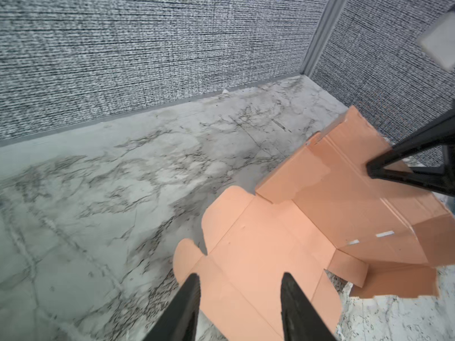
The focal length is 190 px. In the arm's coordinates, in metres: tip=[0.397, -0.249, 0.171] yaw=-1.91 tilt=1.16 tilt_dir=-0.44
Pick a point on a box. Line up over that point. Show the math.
Box: at (297, 236)
Spot straight below the gripper: (207, 315)
Error right in the image ~ 0.126 m
Error up in the image ~ 0.092 m
Image right, in the arm's axes = (cos(yaw), sin(yaw)) = (cos(-1.91), sin(-1.91)) = (-0.333, -0.943)
Image up, in the arm's axes = (-sin(yaw), cos(yaw)) = (0.943, -0.333)
Move = error right * image right + error up * image up = 0.126 * (-0.333, -0.943) + 0.092 * (0.943, -0.333) = (0.045, -0.149) m
New position = tip + move = (0.397, -0.249) + (0.045, -0.149) = (0.442, -0.398) m
Distance to move = sqrt(0.045**2 + (-0.149)**2) = 0.156 m
Lined up before moving (within 0.02 m)? 0.156 >= 0.02, so no
